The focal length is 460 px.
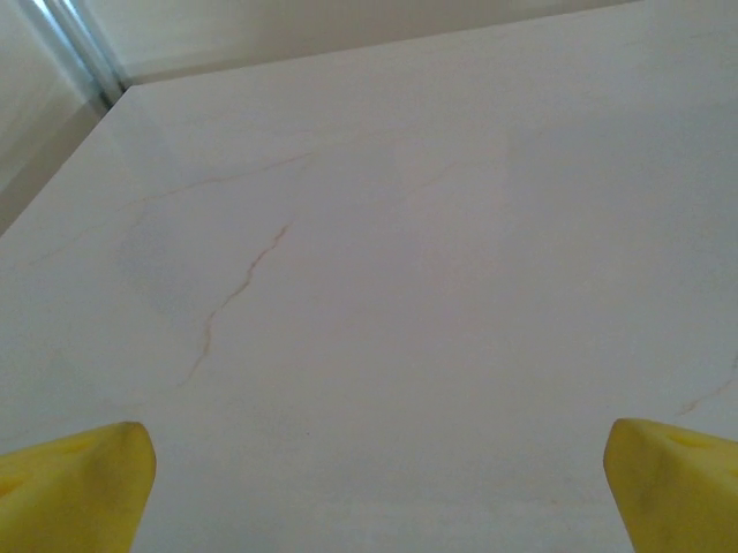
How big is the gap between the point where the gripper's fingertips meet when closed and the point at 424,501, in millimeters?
69

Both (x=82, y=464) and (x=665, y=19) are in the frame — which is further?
(x=665, y=19)

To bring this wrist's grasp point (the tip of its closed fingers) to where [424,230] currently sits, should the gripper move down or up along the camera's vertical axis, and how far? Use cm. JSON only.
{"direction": "up", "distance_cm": 5.8}

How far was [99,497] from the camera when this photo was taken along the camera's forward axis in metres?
0.078

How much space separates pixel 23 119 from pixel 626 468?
47.5 cm

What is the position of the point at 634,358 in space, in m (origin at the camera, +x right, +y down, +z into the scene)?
(0.098, 0.031, 0.166)

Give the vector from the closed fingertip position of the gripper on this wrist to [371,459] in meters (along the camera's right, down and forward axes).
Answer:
(-0.001, 0.030, 0.067)

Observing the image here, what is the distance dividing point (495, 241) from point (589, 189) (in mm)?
60

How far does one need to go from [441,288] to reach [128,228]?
20.3 centimetres

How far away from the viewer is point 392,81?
1.135 feet

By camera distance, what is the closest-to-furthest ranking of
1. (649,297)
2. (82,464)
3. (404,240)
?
(82,464) < (649,297) < (404,240)

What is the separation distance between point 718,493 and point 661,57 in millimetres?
327

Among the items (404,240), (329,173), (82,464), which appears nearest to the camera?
(82,464)

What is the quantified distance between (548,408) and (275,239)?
0.160 metres

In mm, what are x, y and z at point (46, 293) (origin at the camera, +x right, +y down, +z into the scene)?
(-184, 10, 256)

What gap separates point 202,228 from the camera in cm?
26.8

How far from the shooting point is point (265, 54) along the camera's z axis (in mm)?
430

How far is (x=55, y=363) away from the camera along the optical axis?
219 millimetres

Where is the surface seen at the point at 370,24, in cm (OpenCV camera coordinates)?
(0.1, -22.5, 40.4)

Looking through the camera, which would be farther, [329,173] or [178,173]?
[178,173]

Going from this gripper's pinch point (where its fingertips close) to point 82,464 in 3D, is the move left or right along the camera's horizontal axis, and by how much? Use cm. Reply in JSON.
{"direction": "left", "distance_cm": 4.9}

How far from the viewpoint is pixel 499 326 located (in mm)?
186

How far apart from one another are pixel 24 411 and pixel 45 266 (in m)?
0.105

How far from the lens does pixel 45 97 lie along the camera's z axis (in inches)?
15.60

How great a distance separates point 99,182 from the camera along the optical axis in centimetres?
32.9

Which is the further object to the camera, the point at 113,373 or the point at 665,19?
the point at 665,19

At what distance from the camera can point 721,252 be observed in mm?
189
